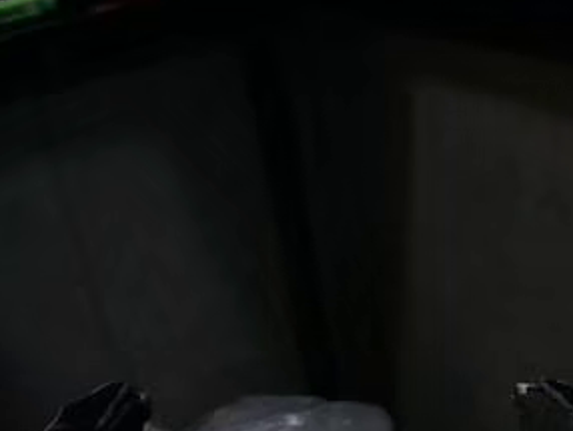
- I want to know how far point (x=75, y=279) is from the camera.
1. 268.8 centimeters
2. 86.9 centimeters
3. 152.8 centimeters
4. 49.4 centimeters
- 2.
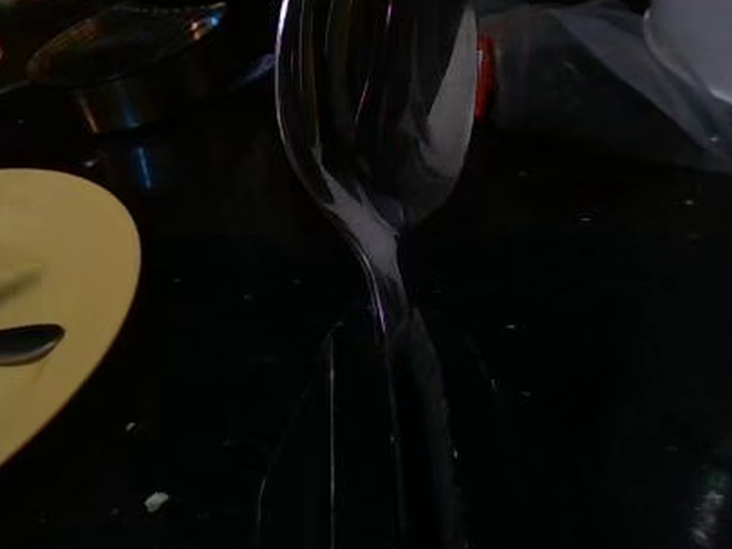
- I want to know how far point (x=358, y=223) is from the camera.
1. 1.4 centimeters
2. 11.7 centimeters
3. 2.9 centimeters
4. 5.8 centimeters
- 2.
